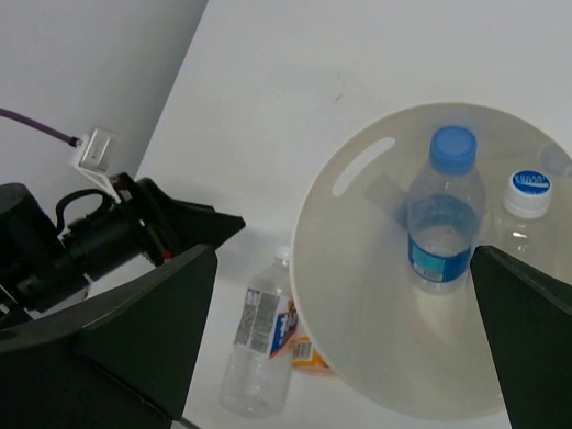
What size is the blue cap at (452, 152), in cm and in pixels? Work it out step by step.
Physical size ≈ 3.3 cm
Edge pixels: (450, 173), (455, 125)
Size in pixels = √((455 − 450)² + (173 − 125)²) = 48 px
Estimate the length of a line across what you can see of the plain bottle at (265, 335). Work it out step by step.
Physical size ≈ 21.4 cm
Edge pixels: (248, 416), (286, 246)
Size in pixels = √((286 − 248)² + (416 − 246)²) = 174 px
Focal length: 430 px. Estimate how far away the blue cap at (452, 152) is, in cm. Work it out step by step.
Depth = focal length × physical size / size in pixels = 430 × 3.3 / 48 = 29.6 cm
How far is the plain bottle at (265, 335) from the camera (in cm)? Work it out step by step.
Depth = focal length × physical size / size in pixels = 430 × 21.4 / 174 = 52.9 cm
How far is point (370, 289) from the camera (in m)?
0.375
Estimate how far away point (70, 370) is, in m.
0.072
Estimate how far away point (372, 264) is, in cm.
38.4
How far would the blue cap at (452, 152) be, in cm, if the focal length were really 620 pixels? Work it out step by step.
Depth = focal length × physical size / size in pixels = 620 × 3.3 / 48 = 42.6 cm
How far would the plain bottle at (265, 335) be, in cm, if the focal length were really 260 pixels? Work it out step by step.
Depth = focal length × physical size / size in pixels = 260 × 21.4 / 174 = 32.0 cm
